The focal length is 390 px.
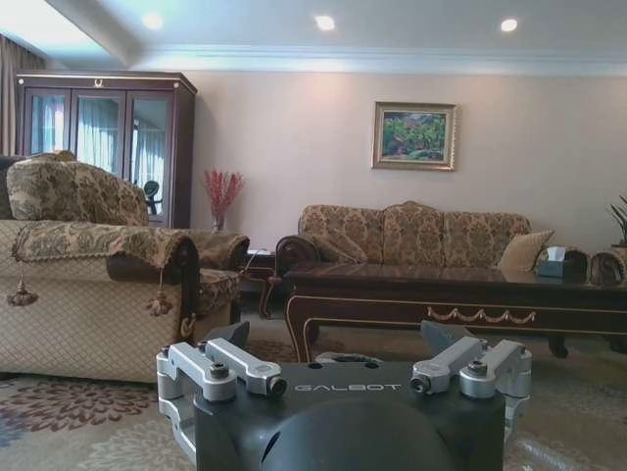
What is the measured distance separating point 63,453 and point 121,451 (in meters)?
0.159

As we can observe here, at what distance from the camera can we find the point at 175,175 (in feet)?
11.249

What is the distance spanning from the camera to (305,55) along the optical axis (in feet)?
12.211

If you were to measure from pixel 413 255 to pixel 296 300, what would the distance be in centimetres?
195.3

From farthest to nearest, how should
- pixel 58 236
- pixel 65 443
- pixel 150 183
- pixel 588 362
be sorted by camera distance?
pixel 150 183 > pixel 588 362 > pixel 58 236 > pixel 65 443

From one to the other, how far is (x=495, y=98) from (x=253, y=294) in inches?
117.25

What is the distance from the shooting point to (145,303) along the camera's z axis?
1503 millimetres

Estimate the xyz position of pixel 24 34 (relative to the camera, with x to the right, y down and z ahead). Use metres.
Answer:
(-2.516, -1.784, 3.302)

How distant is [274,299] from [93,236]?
7.330ft

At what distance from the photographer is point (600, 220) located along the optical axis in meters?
3.597

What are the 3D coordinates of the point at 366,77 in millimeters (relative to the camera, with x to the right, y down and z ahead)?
(496, -1588, 3711)

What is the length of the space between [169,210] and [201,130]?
918 mm

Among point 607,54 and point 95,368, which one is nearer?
point 95,368

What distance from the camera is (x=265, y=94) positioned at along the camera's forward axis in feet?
12.327

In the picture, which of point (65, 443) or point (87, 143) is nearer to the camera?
point (65, 443)

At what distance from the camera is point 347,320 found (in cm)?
163.7

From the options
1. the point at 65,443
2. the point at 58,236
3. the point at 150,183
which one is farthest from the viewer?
the point at 150,183

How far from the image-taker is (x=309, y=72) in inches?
147.14

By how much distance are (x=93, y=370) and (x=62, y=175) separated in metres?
0.846

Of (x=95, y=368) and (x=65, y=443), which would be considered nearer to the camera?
(x=65, y=443)

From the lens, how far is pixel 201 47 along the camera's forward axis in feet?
12.299

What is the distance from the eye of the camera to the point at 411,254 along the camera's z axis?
3353 millimetres

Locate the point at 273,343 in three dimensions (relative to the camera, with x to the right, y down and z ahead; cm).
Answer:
(-24.9, 61.1, 230.7)
